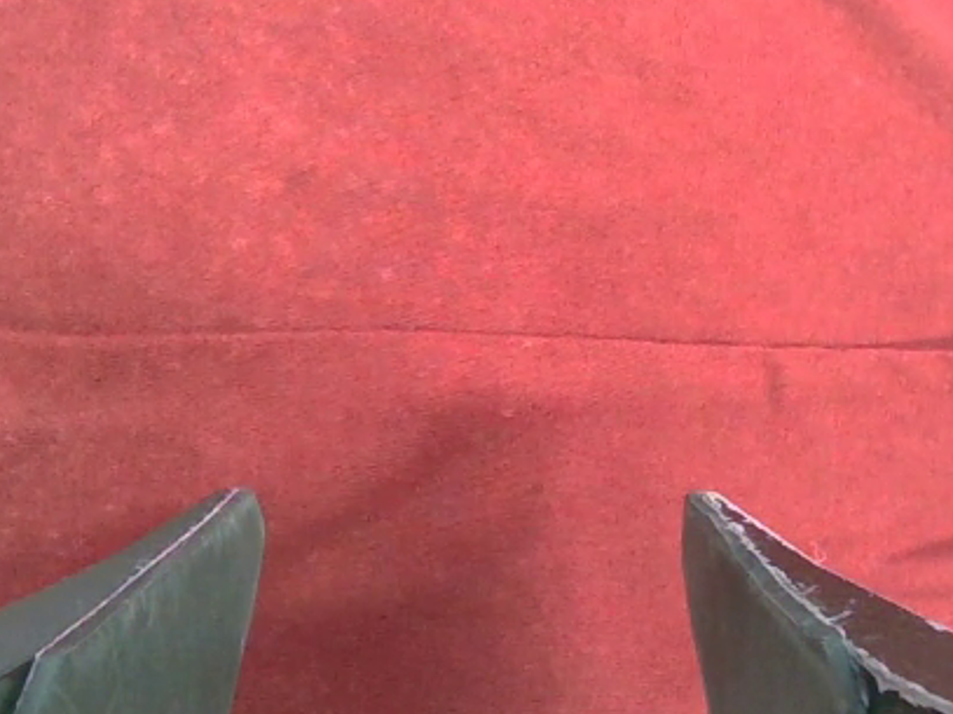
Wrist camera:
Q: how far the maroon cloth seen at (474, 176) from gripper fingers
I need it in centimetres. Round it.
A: 8
